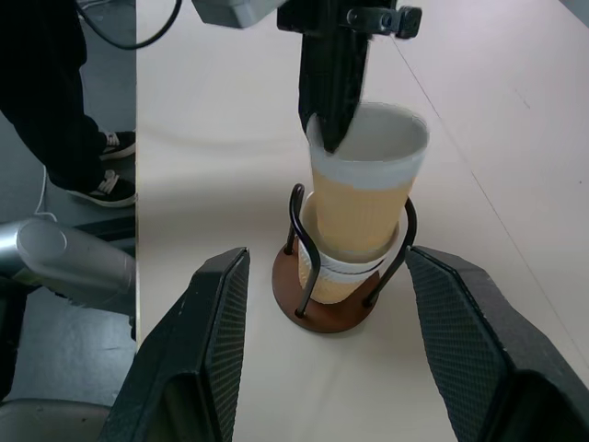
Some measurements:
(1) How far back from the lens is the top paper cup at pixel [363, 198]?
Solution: 7.7 inches
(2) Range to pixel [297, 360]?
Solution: 12.3 inches
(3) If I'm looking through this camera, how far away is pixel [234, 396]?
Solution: 3.0 inches
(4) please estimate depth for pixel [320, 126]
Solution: 7.7 inches
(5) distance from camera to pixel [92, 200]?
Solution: 45.5 inches
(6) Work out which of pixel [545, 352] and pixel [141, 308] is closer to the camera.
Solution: Pixel [545, 352]
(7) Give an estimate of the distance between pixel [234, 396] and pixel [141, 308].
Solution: 11.1 inches
